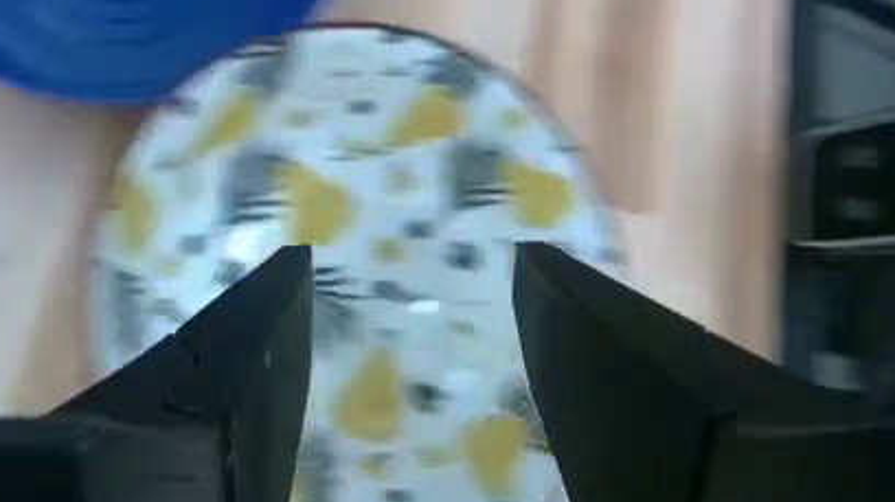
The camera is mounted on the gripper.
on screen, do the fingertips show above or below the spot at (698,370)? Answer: Above
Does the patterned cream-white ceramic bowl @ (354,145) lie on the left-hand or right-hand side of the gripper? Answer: Left
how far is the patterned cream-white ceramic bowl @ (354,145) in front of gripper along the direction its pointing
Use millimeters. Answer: Around 83 millimetres
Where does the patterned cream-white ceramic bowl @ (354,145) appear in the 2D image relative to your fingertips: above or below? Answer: Above
